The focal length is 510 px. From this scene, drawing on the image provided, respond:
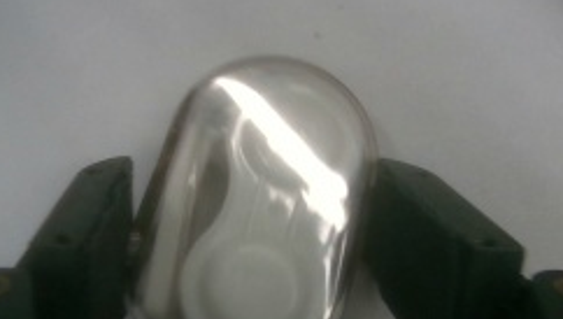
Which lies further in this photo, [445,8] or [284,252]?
[445,8]

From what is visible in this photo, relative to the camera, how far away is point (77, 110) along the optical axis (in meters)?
0.12

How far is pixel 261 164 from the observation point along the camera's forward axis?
0.08 meters

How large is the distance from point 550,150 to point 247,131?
8.0 centimetres

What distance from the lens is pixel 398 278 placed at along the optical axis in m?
0.09

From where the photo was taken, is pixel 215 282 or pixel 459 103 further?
pixel 459 103

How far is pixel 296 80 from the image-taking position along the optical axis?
3.68 inches

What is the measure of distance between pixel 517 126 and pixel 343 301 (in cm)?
6.9

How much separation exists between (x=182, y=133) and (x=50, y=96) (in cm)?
4.8

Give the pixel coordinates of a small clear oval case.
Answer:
(252, 217)

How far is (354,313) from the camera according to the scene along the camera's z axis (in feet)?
0.35

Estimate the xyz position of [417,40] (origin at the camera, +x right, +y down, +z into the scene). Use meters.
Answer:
(0.033, -0.030, 0.133)

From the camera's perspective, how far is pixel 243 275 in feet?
0.25

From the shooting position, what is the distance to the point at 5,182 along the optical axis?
107 millimetres

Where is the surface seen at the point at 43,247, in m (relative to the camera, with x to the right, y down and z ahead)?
(-0.030, 0.011, 0.060)

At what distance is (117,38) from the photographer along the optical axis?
4.81 inches

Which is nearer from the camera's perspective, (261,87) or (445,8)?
(261,87)

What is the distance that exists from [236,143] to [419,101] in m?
0.06
